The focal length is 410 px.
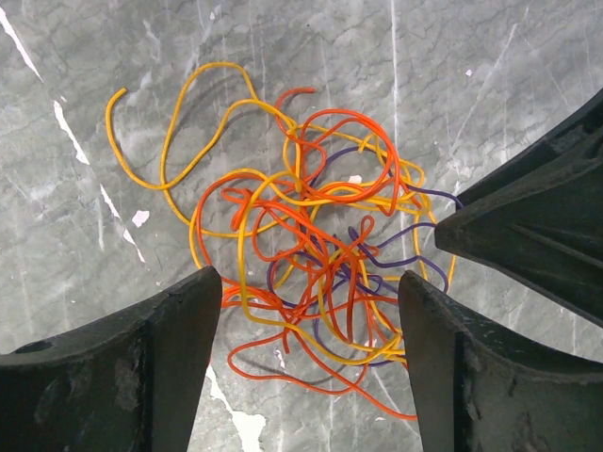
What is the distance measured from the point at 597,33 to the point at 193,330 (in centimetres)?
31.2

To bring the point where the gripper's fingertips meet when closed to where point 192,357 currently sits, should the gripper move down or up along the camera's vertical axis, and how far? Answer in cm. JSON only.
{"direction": "down", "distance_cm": 2.0}

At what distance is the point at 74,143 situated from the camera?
193mm

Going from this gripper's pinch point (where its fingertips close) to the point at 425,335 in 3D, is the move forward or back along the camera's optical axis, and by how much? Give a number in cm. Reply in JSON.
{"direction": "back", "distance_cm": 4.1}

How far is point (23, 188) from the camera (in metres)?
0.190

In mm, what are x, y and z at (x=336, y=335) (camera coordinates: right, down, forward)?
(20, 60, 221)

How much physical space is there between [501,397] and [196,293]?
88 mm

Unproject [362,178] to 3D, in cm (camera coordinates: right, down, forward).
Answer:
(3.4, -2.6, 22.6)

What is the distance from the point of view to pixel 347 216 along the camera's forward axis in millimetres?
225

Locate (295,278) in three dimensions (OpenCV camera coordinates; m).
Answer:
(-0.003, 0.028, 0.220)

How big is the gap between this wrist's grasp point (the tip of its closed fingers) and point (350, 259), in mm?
71

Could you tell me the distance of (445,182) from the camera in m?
0.238

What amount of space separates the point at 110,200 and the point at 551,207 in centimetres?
18.6

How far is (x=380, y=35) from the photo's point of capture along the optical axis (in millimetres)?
224

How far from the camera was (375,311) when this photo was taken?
23.1 cm

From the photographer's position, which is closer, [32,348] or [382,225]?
[32,348]

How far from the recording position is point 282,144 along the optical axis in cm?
21.5

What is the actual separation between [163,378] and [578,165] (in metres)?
0.126

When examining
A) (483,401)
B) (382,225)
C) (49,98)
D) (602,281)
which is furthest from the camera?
(382,225)

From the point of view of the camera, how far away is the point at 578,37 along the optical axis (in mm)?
255

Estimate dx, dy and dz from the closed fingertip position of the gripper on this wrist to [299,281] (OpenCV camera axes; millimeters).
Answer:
(-4, 12, 72)

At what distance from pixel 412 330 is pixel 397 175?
0.113 m

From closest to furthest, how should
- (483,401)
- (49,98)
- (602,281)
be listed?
(483,401) < (602,281) < (49,98)

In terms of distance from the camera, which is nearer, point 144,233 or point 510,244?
point 510,244

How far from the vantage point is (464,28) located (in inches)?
9.27

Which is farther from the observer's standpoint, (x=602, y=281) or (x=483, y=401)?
(x=602, y=281)
